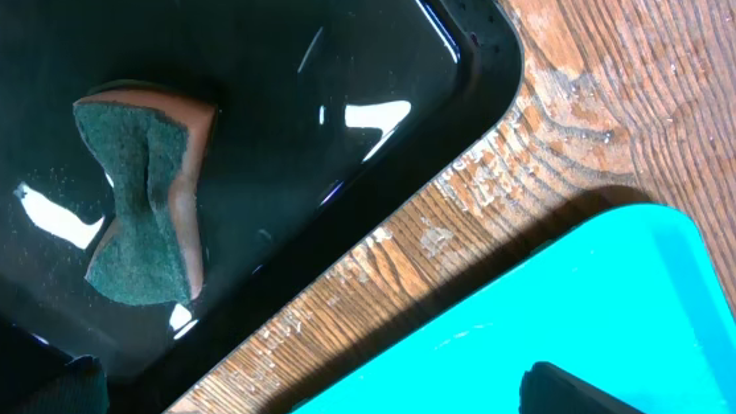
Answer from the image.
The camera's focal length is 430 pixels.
hand-cam up/down offset from the gripper axis to the sponge near (144, 127) - up by 1.4 inches
the sponge near (144, 127) ahead of fingertips along the gripper's pointing direction - 3.6 inches
the sponge near (144, 127) left or right of hand - left
